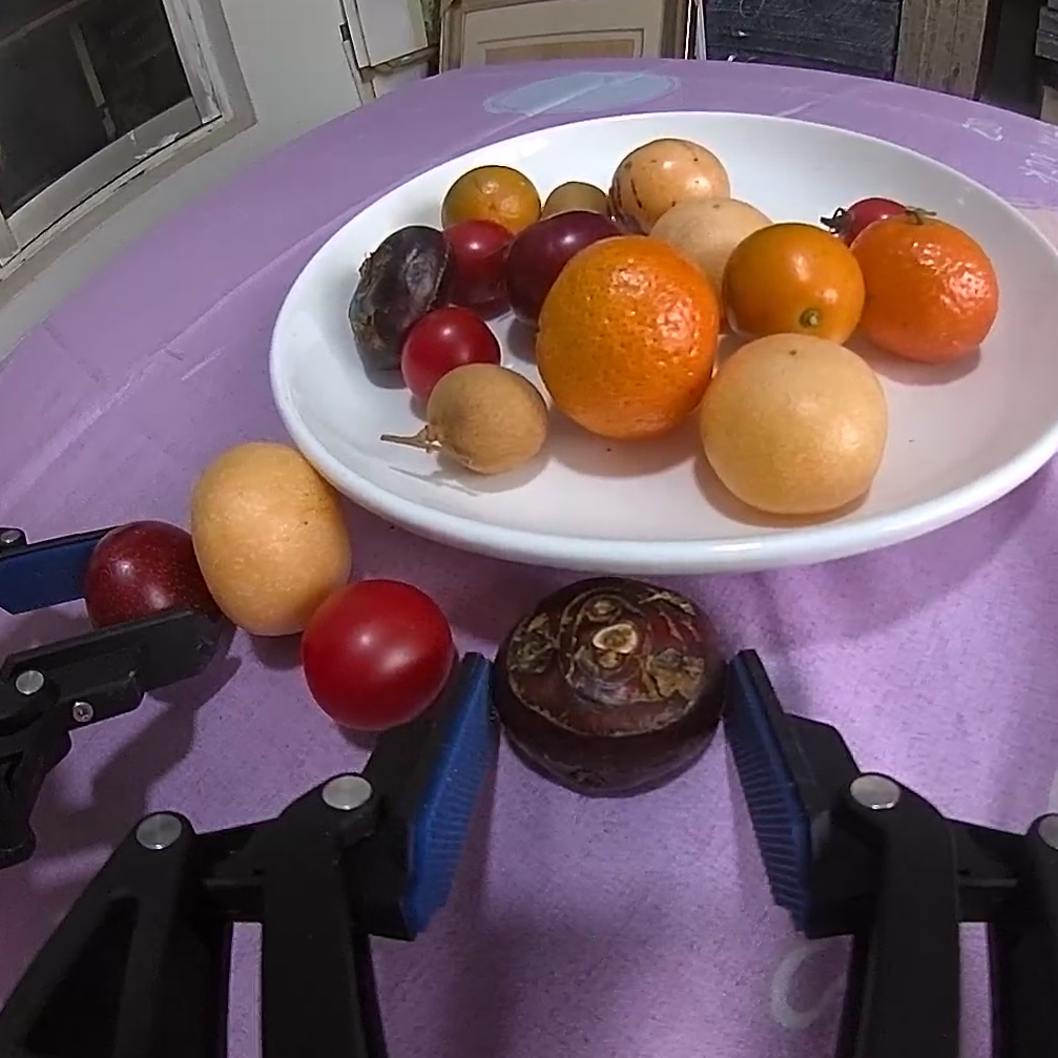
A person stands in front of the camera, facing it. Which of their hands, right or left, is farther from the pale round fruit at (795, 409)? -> right
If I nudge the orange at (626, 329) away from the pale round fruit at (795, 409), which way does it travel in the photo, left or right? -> left
